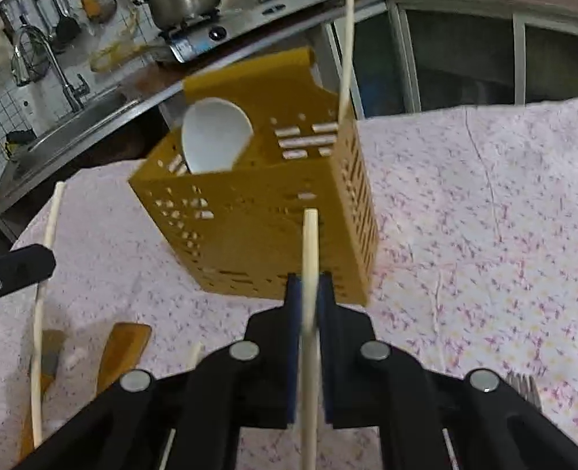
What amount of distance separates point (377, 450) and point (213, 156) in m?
0.241

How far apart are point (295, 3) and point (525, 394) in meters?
1.194

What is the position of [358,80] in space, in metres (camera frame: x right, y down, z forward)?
(0.258, -0.573, 1.216)

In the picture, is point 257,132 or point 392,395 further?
point 257,132

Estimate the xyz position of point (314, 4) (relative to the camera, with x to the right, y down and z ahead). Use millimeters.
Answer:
(82, -786, 1032)

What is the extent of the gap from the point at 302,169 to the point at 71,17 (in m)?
1.275

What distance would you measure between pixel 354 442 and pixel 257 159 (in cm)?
20.8

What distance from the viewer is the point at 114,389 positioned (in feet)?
0.224

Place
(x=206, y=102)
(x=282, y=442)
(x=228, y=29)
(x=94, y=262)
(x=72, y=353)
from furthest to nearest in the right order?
(x=228, y=29), (x=94, y=262), (x=72, y=353), (x=206, y=102), (x=282, y=442)

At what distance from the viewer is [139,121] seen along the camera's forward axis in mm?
963

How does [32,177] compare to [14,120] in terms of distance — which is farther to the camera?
[14,120]

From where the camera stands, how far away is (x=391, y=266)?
27.4cm

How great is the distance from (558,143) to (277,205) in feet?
1.043

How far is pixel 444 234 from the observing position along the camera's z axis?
276mm

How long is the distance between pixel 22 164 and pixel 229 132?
3.479ft

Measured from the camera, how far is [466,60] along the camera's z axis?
1.032 metres

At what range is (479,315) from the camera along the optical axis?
0.713ft

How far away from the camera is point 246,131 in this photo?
0.836 feet

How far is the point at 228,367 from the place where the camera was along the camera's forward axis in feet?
0.256

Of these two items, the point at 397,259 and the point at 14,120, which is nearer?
the point at 397,259

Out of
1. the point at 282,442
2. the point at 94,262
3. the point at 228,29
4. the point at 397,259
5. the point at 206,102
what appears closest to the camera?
the point at 282,442

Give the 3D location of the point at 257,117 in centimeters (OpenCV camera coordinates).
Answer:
(-2.4, -8.7, 25.4)

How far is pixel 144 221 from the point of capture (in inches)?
16.79
